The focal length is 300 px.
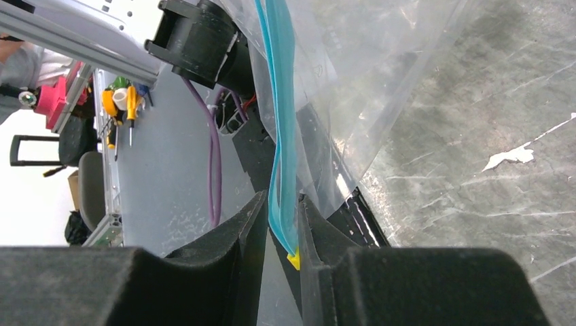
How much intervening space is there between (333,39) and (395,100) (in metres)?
0.124

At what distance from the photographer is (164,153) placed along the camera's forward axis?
1.889 feet

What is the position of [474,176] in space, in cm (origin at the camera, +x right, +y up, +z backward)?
(15.0, -1.2, -24.2)

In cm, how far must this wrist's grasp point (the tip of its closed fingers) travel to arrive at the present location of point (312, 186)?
18.4

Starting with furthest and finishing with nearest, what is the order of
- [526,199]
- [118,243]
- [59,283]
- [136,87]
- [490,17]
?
[136,87], [118,243], [490,17], [526,199], [59,283]

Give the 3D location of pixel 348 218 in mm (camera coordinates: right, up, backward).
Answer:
(57, -59, -305)

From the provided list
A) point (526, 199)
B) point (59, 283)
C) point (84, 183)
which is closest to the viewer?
point (59, 283)

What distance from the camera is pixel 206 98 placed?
1.676ft

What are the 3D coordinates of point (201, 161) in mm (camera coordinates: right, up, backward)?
(-152, -1, -489)

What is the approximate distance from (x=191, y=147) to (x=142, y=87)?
278mm

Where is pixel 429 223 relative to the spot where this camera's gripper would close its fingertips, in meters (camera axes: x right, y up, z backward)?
(0.125, -0.035, -0.108)

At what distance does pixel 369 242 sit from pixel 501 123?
15.3 centimetres

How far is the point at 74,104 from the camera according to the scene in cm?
110.4

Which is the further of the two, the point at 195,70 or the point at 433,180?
the point at 195,70

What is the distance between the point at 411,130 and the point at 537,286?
0.498 feet

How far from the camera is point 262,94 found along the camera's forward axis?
41.3 centimetres

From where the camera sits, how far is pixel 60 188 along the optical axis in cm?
229.0

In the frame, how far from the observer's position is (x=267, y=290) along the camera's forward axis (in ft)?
1.147

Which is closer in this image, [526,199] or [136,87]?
[526,199]

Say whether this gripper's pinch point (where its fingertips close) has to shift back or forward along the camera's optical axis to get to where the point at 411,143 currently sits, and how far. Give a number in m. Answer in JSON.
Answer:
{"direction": "forward", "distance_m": 0.131}

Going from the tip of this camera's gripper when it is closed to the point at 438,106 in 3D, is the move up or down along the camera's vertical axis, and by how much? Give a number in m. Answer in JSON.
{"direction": "up", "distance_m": 0.069}

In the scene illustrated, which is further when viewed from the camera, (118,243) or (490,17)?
(118,243)

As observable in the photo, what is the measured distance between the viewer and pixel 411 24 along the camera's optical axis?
0.994 ft

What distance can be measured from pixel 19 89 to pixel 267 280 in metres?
1.286

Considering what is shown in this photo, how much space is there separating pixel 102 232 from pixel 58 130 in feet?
2.570

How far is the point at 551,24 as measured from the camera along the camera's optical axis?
0.228 metres

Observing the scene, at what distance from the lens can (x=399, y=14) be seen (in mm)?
314
